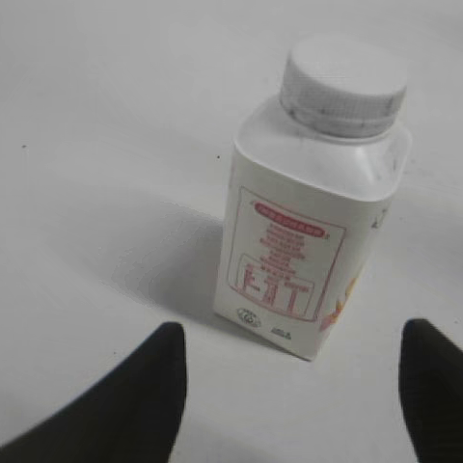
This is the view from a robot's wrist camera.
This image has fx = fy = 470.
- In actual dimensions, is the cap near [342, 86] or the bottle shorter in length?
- the cap
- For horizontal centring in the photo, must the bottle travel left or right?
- left
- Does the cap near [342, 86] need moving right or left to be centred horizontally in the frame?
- left
